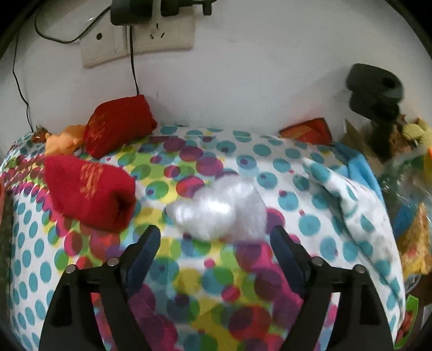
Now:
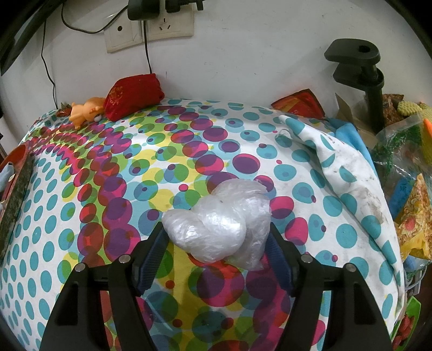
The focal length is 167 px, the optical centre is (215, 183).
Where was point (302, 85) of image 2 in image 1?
[313, 110]
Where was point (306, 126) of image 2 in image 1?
[330, 174]
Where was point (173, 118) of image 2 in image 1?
[172, 157]
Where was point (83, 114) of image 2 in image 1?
[59, 149]
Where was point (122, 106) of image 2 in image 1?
[106, 140]
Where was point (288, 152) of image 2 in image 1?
[308, 197]
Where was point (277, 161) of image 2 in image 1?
[299, 212]
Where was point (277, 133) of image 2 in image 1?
[294, 173]
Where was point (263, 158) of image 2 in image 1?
[286, 211]
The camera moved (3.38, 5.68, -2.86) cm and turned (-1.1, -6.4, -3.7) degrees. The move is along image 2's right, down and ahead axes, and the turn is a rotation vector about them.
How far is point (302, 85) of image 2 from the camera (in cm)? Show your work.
Same point in image 1: (313, 110)
Lens distortion: too large to triangulate
Estimated depth ~ 20.6 cm
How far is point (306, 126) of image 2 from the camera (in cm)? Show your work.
Same point in image 1: (330, 174)
Lens distortion: too large to triangulate
Estimated depth ~ 15.0 cm
